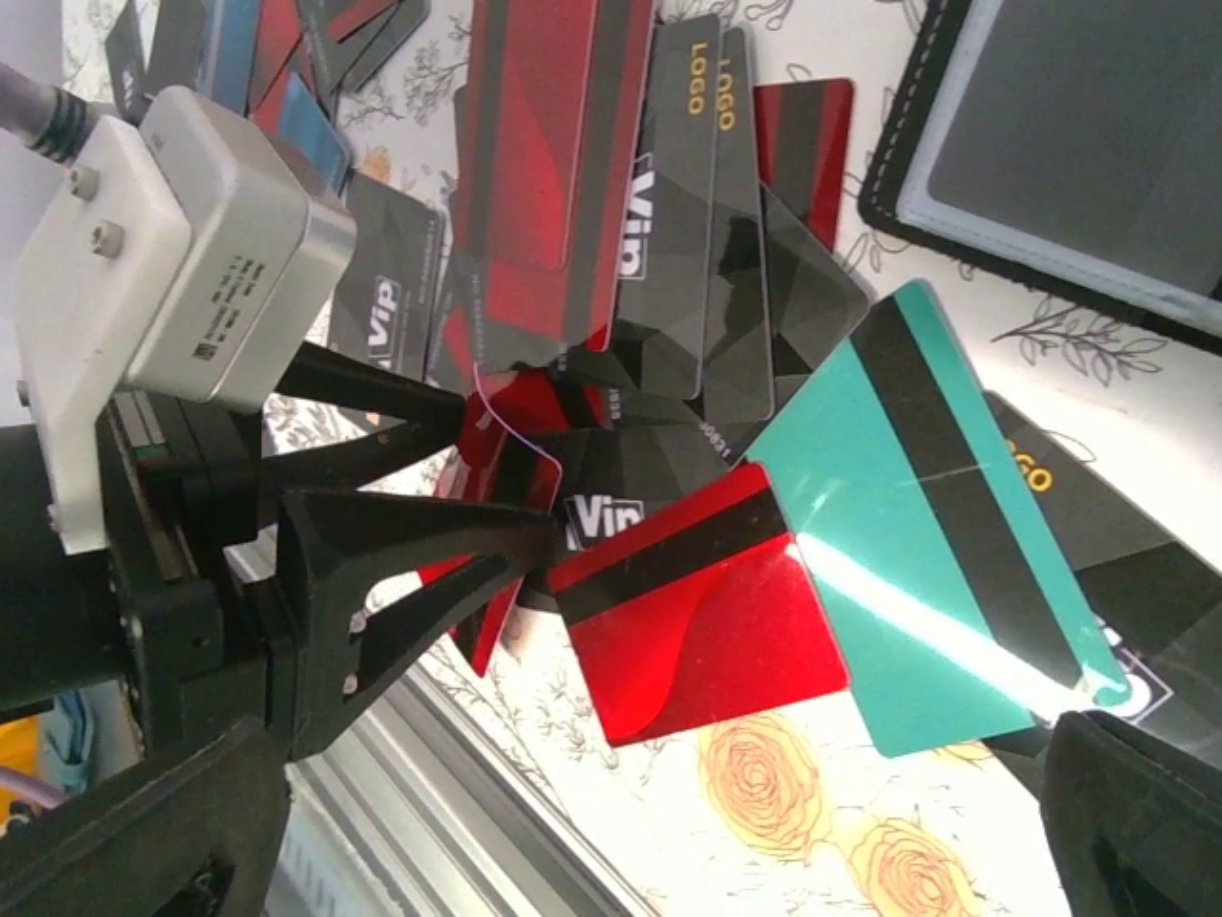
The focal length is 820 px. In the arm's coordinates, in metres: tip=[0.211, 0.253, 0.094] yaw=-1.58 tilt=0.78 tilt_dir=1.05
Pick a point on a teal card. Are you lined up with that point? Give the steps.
Teal card: pixel (963, 619)
Spot straight below the gripper: (968, 607)
Error right in the picture: about -0.001 m
Error up in the picture: about -0.002 m
Picture right, in the arm's axes = (cos(yaw), sin(yaw)) = (cos(-1.58), sin(-1.58)) = (-0.009, -1.000)
Picture up, in the arm's axes = (-sin(yaw), cos(yaw)) = (1.000, -0.009)
Move = error right * picture right + error up * picture up = -0.001 * (-0.009, -1.000) + (-0.002) * (1.000, -0.009) = (-0.002, 0.001) m
New position = tip + move = (0.211, 0.253) + (-0.002, 0.001) = (0.209, 0.254) m
Length of the move = sqrt((-0.002)^2 + 0.001^2) = 0.002 m
Lined up (within 0.02 m)? 0.002 < 0.02, so yes
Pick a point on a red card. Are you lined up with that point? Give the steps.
Red card: pixel (703, 644)
Spot straight below the gripper: (968, 607)
Error right in the picture: about -0.066 m
Error up in the picture: about -0.021 m
Picture right, in the arm's axes = (cos(yaw), sin(yaw)) = (cos(-1.58), sin(-1.58)) = (-0.009, -1.000)
Picture up, in the arm's axes = (-sin(yaw), cos(yaw)) = (1.000, -0.009)
Move = error right * picture right + error up * picture up = -0.066 * (-0.009, -1.000) + (-0.021) * (1.000, -0.009) = (-0.020, 0.066) m
New position = tip + move = (0.211, 0.253) + (-0.020, 0.066) = (0.191, 0.319) m
Length of the move = sqrt((-0.020)^2 + 0.066^2) = 0.069 m
Lined up (within 0.02 m)? 0.069 >= 0.02, so no
